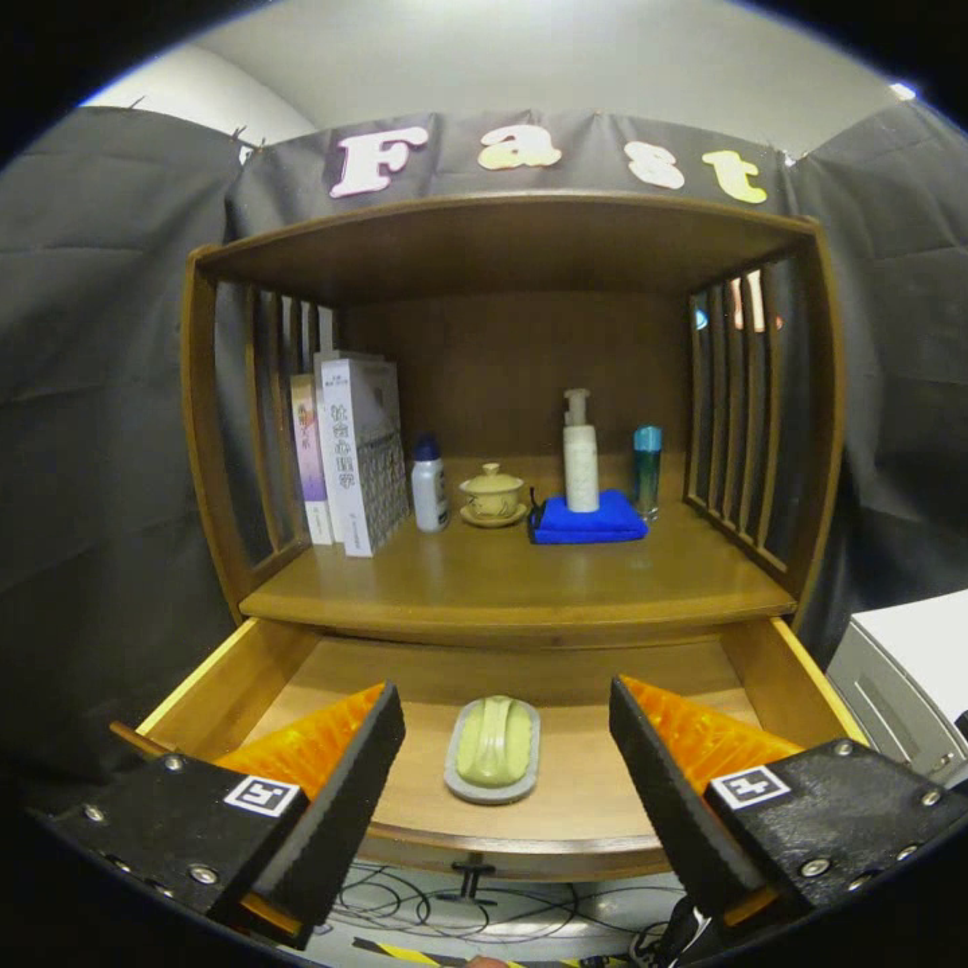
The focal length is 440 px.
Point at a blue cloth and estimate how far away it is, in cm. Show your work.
Location: (615, 522)
Edge pixels: (539, 521), (636, 514)
Size in the image = √((636 - 539)² + (521 - 514)²) = 97 px
Real size ≈ 12.1 cm
Distance = focal length × real size / size in the image = 440 × 12.1 / 97 = 54.9 cm
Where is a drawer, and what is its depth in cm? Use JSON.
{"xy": [722, 654], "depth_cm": 41.4}
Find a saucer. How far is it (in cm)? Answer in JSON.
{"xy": [483, 522], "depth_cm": 55.4}
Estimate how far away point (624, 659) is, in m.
0.436
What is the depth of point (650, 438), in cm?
52.8
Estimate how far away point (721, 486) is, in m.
0.523
